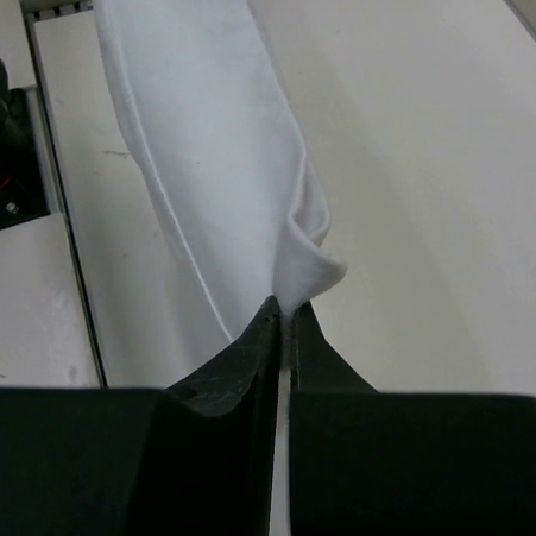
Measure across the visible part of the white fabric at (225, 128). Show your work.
Real size ≈ 7.5 cm
Edge pixels: (137, 161), (288, 105)
Size in the image = √((288 - 137)² + (161 - 105)²) = 161 px
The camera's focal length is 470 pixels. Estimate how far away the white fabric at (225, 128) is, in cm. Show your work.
Depth = focal length · real size / size in the image = 470 · 7.5 / 161 = 21.9 cm
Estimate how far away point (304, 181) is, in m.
0.18
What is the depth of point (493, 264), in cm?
54.9
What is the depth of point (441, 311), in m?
0.52
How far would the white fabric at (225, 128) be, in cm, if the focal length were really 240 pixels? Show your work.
Depth = focal length · real size / size in the image = 240 · 7.5 / 161 = 11.2 cm
